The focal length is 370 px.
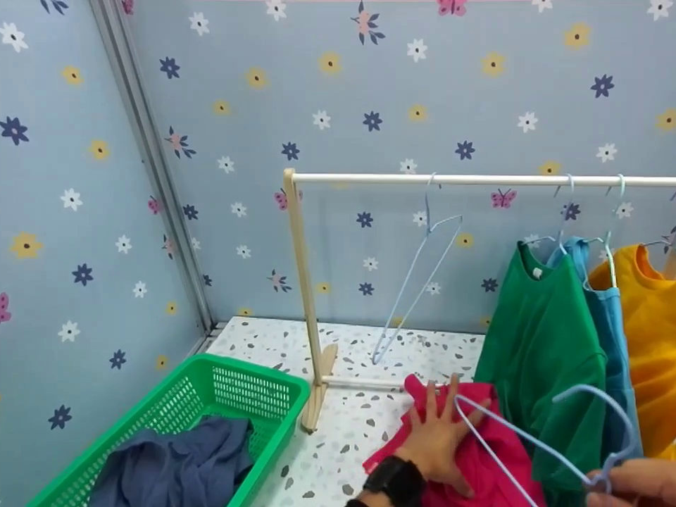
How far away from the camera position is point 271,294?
0.98 metres

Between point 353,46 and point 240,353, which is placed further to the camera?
point 240,353

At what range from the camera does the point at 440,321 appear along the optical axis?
2.941 ft

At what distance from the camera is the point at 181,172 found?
0.86 meters

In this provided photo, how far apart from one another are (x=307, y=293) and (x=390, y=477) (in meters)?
0.32

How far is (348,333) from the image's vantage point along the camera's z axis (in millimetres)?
919

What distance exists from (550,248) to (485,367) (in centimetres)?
29.7

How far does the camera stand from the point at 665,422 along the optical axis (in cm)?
41.3

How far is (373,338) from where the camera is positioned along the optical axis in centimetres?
90.0

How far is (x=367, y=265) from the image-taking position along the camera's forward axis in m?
0.88

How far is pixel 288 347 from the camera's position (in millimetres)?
905

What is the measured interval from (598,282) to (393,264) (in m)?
0.44

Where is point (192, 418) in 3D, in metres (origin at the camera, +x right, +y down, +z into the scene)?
(-0.271, 0.312, 0.736)

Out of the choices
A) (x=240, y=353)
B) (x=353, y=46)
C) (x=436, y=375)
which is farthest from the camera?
(x=240, y=353)

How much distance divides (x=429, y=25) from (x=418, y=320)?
62.8 centimetres

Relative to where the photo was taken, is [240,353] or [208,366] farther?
[240,353]

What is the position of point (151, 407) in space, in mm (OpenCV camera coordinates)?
(-314, 264, 674)

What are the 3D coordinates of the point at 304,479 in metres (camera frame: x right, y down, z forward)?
(-0.054, 0.375, 0.623)

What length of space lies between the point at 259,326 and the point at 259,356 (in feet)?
0.37

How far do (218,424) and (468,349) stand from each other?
54.4 centimetres

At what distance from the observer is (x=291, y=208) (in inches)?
23.24

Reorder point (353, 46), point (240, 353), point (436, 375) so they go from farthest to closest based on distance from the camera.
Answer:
point (240, 353), point (436, 375), point (353, 46)
